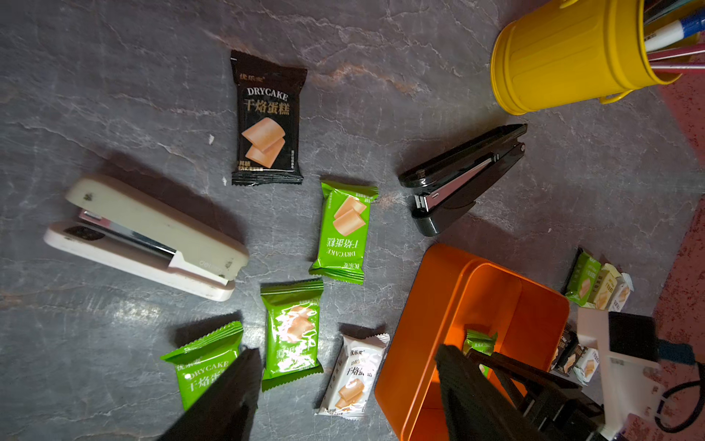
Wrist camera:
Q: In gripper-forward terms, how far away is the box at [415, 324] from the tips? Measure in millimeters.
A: 116 mm along the approach axis.
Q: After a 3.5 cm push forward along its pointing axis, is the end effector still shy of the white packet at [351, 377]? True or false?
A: true
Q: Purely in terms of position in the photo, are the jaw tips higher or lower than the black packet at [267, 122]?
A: The jaw tips are lower in the photo.
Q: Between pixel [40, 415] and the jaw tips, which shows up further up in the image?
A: The jaw tips are further up in the image.
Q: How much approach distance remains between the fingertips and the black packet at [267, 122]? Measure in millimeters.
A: The black packet at [267, 122]: 128 mm.
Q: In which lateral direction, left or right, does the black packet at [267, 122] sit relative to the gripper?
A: I'd say left.
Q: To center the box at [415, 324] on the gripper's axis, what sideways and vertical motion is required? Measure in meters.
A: The sideways and vertical offset from the gripper's axis to the box at [415, 324] is 0.066 m to the right and 0.114 m down.
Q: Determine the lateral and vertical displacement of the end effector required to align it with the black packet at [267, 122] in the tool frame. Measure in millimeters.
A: The alignment correction needed for the black packet at [267, 122] in the tool frame is 60 mm to the left and 65 mm up.
